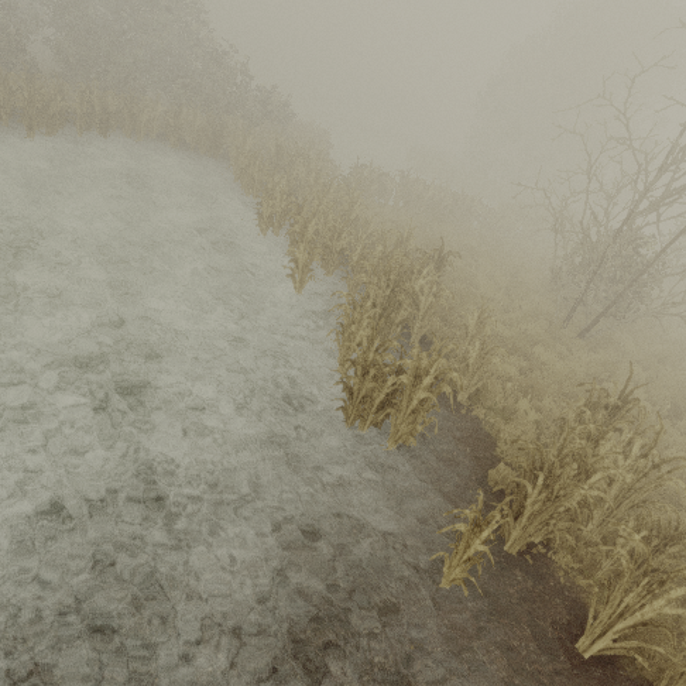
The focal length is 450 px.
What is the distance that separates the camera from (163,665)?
3.81m

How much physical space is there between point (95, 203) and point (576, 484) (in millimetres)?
13317

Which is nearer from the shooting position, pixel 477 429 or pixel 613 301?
pixel 477 429

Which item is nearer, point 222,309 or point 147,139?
point 222,309

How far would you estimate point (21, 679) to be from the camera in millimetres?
3480

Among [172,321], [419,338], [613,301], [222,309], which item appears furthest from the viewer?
[613,301]

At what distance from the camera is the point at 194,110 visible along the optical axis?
2100 cm

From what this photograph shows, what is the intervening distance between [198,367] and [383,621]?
186 inches

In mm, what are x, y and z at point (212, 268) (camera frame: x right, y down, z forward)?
(-3219, -1821, 11059)

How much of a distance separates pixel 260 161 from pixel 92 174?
584cm

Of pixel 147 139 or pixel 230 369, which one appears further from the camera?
pixel 147 139

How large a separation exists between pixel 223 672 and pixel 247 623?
451mm

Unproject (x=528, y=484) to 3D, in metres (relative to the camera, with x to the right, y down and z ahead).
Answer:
(2.19, 1.68, 5.37)

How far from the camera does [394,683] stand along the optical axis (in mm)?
4163

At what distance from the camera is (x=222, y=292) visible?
33.2ft

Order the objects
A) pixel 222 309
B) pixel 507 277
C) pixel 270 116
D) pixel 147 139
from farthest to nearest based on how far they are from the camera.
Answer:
1. pixel 270 116
2. pixel 147 139
3. pixel 507 277
4. pixel 222 309

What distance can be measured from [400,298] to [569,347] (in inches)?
224

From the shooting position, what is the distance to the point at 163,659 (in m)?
3.84

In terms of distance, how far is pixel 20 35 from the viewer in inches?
899

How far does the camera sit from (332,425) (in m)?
7.13
